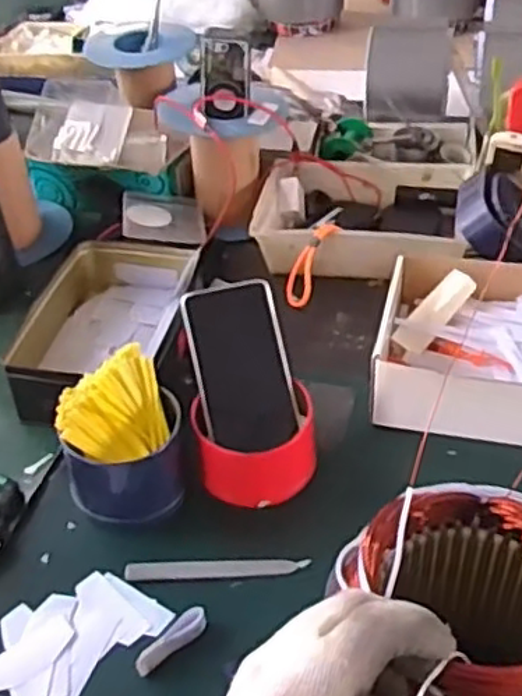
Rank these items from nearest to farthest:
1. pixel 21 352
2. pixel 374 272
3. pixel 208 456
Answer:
pixel 208 456 < pixel 21 352 < pixel 374 272

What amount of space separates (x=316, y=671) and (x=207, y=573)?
324 millimetres

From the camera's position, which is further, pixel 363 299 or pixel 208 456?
pixel 363 299

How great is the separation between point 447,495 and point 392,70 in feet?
2.621

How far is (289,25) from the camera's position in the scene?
1511 millimetres

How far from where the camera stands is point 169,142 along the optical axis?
104.6 cm

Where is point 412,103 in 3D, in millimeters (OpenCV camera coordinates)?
(207, -332, 1099)

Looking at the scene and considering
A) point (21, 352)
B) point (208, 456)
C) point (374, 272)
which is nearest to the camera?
point (208, 456)

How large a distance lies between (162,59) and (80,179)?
0.256 m

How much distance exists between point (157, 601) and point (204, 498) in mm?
100

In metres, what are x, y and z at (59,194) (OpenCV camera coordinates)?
(-0.261, -0.199, 1.065)

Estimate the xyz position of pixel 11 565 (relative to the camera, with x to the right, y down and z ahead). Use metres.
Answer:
(-0.197, 0.173, 0.648)

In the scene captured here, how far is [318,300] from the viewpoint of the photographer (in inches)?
35.23

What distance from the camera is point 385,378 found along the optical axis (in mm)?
704

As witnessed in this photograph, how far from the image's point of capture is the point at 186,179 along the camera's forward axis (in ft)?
3.425

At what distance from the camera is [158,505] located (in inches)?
26.63

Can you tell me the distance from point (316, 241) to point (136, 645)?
18.47 inches

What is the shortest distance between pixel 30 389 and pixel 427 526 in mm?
427

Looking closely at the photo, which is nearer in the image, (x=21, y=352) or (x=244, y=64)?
(x=21, y=352)

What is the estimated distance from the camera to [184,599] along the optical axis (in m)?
0.615

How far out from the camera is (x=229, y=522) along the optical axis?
68.8cm

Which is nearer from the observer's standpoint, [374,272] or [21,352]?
[21,352]

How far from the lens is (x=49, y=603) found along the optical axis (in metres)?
0.621
